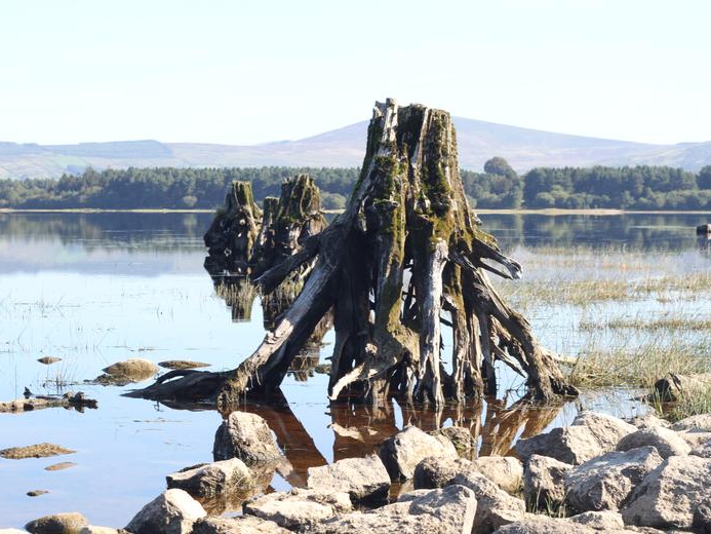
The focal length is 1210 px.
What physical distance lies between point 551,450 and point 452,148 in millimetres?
6739

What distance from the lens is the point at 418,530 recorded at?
346 inches

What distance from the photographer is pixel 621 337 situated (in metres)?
22.6

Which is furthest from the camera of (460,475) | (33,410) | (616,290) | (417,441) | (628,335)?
(616,290)

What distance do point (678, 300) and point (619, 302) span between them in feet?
5.15

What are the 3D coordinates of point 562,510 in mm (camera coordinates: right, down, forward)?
(1734, 2039, 10171)

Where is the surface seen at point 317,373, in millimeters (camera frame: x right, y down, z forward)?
(-620, 1733, 19808)

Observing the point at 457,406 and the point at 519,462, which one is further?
the point at 457,406

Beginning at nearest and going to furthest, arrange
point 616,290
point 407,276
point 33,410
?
point 33,410
point 616,290
point 407,276

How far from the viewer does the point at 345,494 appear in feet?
35.5

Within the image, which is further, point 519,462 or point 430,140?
point 430,140

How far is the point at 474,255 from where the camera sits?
17.3 m

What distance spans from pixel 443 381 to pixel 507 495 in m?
7.00

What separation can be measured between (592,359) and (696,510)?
31.1ft

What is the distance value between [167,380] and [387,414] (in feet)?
12.6

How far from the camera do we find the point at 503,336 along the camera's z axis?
17.4m

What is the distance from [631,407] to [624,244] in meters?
44.0

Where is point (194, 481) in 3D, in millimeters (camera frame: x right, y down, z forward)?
(-1553, 2063, 11691)

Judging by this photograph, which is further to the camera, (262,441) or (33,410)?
(33,410)

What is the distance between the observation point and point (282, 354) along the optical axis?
16914 millimetres

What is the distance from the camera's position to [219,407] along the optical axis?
16392 millimetres

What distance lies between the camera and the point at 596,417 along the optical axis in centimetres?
1240

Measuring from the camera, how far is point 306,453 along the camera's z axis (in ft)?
45.8
